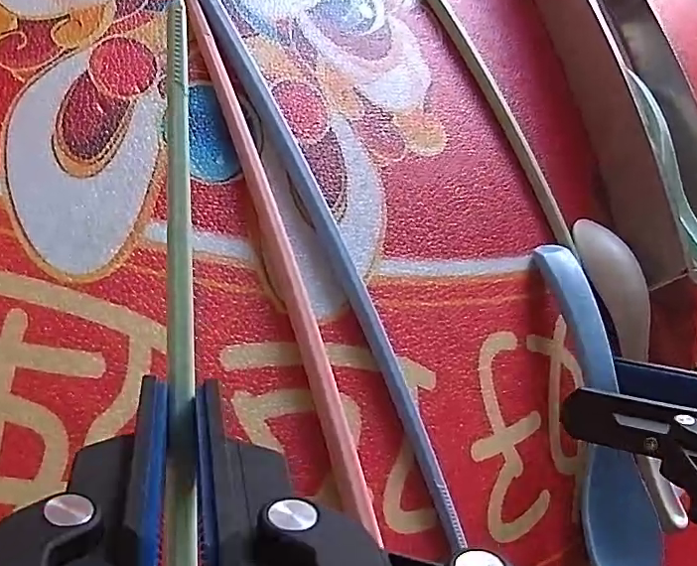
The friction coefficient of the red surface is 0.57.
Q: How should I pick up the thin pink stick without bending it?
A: Grip it gently near the middle
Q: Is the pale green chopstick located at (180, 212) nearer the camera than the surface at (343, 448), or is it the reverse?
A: The pale green chopstick located at (180, 212).
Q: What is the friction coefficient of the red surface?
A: 0.57
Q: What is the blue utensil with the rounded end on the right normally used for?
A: Scooping and eating food
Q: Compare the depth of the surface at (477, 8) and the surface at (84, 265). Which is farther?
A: The surface at (477, 8).
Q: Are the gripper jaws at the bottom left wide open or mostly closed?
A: The jaws are mostly closed, with just a narrow gap around the green stick.
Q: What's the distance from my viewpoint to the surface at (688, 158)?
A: 330 mm.
